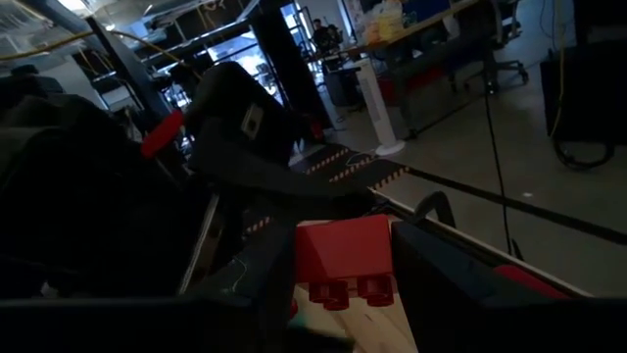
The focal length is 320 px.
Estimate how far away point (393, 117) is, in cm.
348.6
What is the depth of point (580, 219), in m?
1.57
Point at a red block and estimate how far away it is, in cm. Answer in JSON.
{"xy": [343, 246], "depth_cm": 9.9}
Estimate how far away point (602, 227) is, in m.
1.47
